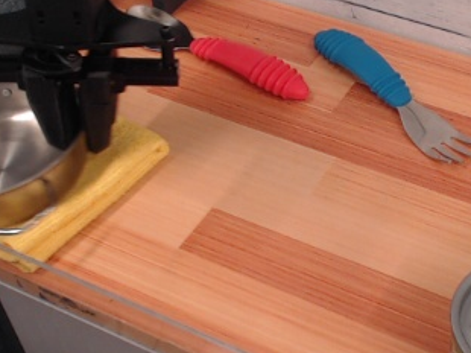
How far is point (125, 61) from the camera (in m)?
0.453
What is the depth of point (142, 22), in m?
0.448
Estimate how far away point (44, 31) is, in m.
0.425
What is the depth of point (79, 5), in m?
0.417
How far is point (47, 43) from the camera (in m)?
0.428
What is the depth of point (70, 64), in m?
0.448
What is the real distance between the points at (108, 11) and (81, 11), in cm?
3.5
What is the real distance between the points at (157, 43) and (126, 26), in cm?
1.9
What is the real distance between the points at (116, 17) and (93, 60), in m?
0.024
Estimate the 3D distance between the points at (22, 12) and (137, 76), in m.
0.063
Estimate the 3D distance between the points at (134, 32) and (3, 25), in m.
0.061
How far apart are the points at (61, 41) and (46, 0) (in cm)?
2.2
